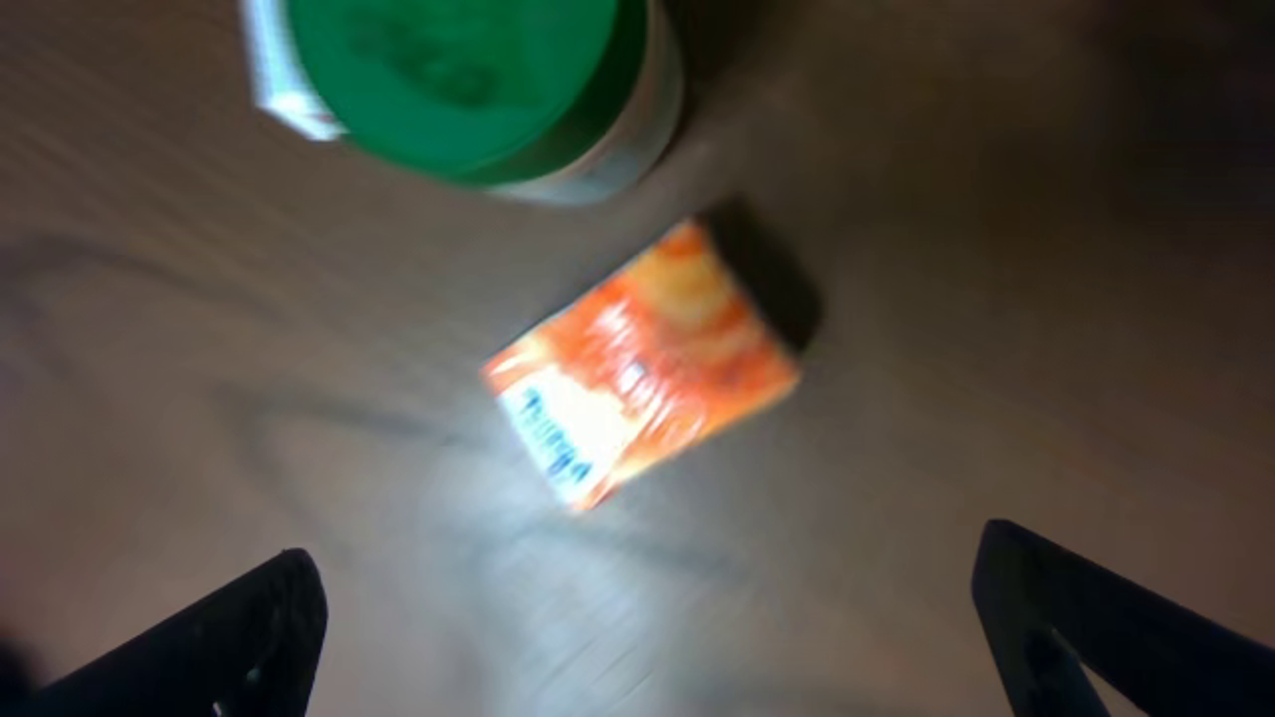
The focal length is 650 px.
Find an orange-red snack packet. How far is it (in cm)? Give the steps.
Pixel: (658, 361)
Endpoints: (527, 445), (748, 299)
Apparent size = √((748 - 527)² + (445 - 299)²) = 265 px
Real size ≈ 7.2 cm
Depth = focal length · real size / apparent size = 650 · 7.2 / 265 = 17.7 cm
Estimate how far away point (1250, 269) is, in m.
0.17
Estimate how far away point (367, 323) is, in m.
0.22
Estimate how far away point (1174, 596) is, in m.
0.18
